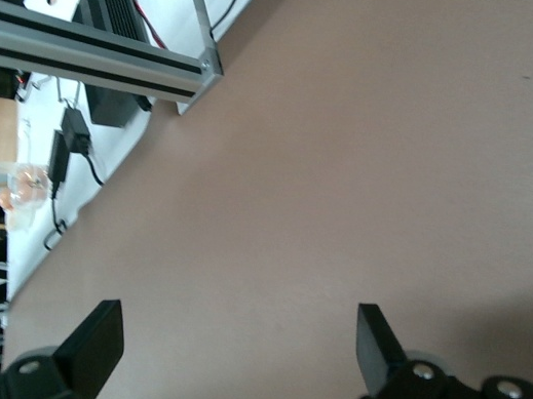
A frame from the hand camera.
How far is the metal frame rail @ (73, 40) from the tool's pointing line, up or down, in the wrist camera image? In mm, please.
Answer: Up by 149 millimetres
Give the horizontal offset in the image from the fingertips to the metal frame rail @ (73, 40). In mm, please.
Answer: Left by 161 millimetres
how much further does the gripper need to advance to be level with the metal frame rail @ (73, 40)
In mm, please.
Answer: 205 millimetres
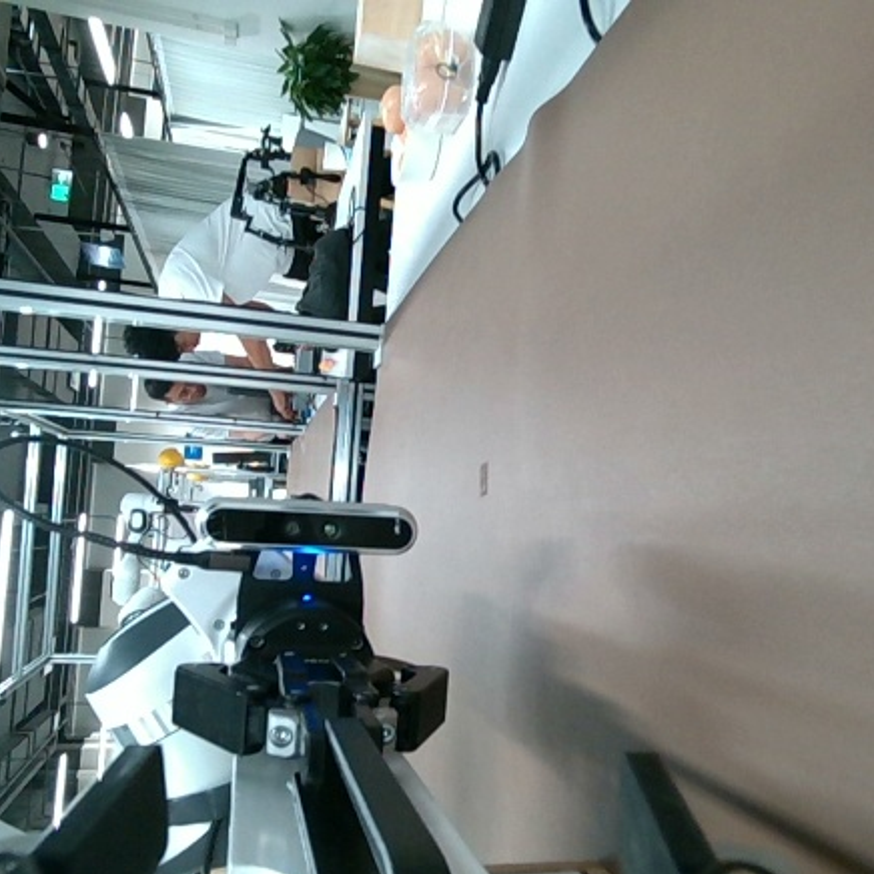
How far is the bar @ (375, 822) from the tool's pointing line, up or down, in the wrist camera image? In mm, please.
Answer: Down by 32 millimetres
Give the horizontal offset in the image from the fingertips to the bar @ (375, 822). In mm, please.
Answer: Left by 8 millimetres
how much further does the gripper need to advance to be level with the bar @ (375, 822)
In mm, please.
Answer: 34 millimetres
